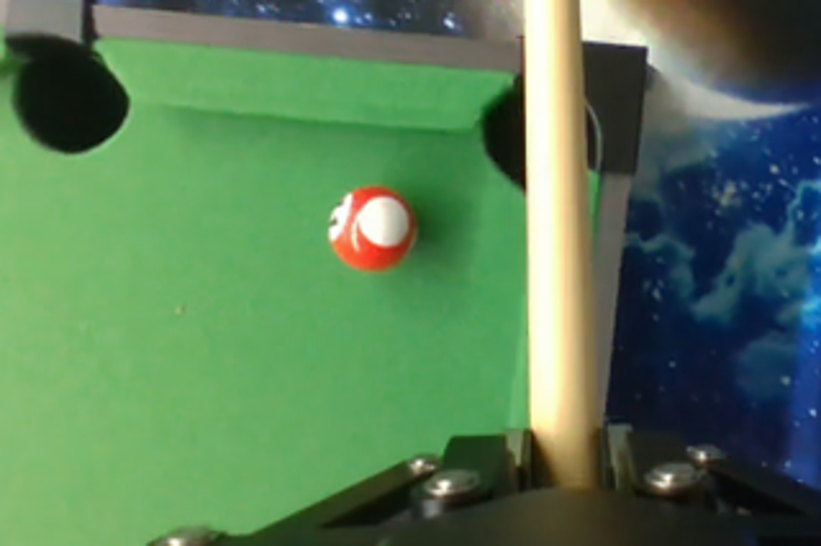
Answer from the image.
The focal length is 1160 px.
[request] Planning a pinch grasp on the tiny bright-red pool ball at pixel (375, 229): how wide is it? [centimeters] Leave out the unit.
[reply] 2.5
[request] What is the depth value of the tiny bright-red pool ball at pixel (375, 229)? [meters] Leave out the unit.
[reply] 0.334
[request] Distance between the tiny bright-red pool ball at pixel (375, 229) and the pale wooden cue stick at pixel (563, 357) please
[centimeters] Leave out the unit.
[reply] 17.6
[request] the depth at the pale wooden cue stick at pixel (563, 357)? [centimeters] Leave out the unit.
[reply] 16.8
